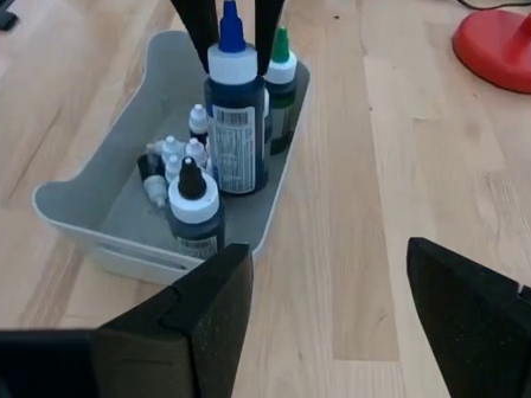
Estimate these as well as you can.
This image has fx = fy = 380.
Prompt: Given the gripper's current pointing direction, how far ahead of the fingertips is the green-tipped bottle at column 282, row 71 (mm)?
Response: 197 mm.

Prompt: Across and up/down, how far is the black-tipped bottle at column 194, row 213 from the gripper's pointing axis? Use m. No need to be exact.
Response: 0.06 m to the left, then 0.03 m down.

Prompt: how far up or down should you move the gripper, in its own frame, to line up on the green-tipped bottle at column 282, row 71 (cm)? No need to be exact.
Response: 4 cm up.

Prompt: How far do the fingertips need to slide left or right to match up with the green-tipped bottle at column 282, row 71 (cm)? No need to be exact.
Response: 2 cm to the left.

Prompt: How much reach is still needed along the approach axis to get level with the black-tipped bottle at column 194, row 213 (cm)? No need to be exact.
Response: 9 cm.

